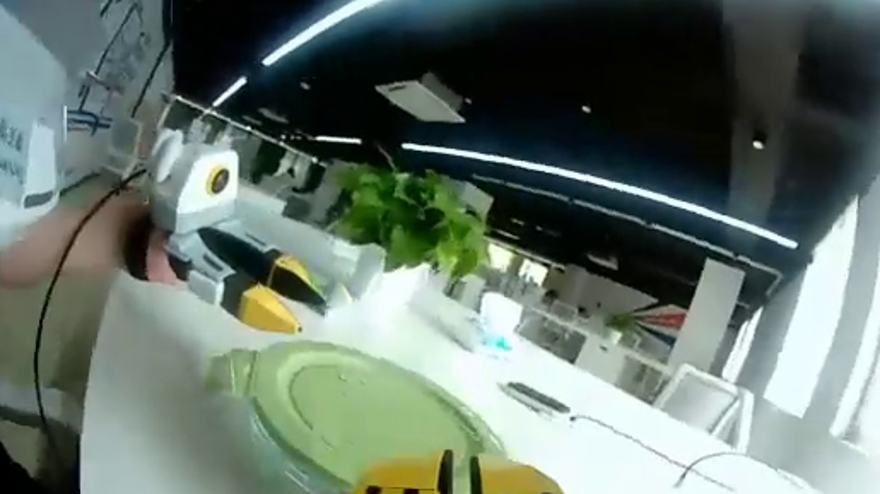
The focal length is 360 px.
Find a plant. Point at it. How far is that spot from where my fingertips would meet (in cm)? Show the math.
Where the fingertips would meet: at (498, 429), depth ≈ 12.8 cm
Plant: at (409, 214), depth ≈ 68.7 cm
Forward = object depth - fingertip depth = 68.7 - 12.8 = 55.9 cm
Right of the fingertips ≈ -12.5 cm
Down from the fingertips ≈ -18.4 cm
Straight-line distance = √(forward² + right² + down²) = √(55.9² + (-12.5)² + (-18.4)²) = 60.2 cm
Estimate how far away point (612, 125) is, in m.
3.068
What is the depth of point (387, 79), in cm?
393.0
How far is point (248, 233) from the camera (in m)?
0.287
